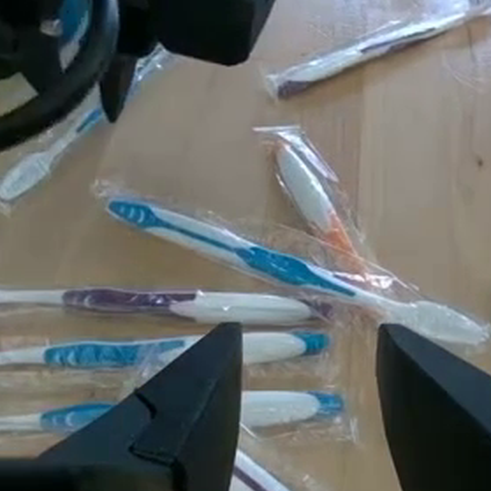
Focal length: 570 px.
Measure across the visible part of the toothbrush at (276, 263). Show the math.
True size ≈ 18.9 cm
Edges: (108, 203), (487, 339)
Size in pixels = sqrt((487 - 108)^2 + (339 - 203)^2) = 403 px
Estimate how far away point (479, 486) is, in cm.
6.7
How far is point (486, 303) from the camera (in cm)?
25.7
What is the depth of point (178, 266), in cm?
27.1
